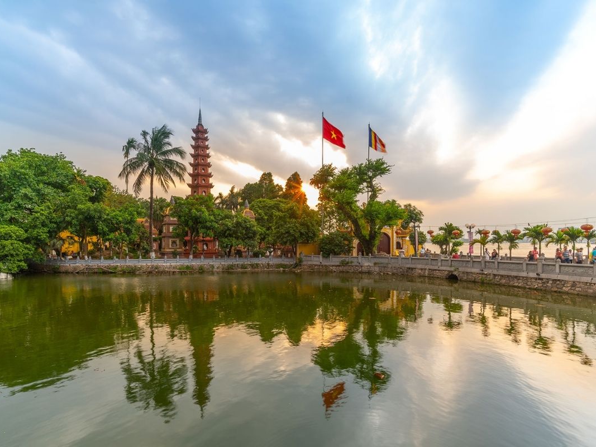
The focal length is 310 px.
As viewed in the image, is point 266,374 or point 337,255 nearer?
point 266,374

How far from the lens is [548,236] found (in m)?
31.1

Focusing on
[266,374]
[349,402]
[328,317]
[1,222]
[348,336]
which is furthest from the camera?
[1,222]

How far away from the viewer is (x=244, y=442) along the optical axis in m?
5.04

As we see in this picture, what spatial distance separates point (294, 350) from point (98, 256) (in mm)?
37478

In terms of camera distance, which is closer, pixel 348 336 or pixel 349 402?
pixel 349 402

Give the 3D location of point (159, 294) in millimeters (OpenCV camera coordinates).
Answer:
(-8198, 4219, 18478)

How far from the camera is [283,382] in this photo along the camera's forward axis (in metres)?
7.15

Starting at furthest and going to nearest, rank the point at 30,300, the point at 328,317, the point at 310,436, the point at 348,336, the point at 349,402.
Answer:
the point at 30,300
the point at 328,317
the point at 348,336
the point at 349,402
the point at 310,436

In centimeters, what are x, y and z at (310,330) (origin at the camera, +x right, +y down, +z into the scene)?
(44, 387, 1132)

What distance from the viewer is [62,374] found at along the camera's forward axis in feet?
24.6

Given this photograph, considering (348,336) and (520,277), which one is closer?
(348,336)

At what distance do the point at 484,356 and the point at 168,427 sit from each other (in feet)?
26.6

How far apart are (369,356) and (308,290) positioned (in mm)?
12419

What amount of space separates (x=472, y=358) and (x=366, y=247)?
25.1 m

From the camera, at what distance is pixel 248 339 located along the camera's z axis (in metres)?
10.2

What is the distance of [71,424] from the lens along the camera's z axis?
5.47 m

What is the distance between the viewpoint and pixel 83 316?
42.8 ft

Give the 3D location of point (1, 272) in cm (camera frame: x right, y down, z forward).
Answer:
(-2735, 457, 2870)

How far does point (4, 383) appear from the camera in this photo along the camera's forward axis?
23.0 feet

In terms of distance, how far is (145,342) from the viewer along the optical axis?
9.87 m

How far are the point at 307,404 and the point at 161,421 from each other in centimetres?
270

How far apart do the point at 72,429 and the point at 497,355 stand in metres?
10.0
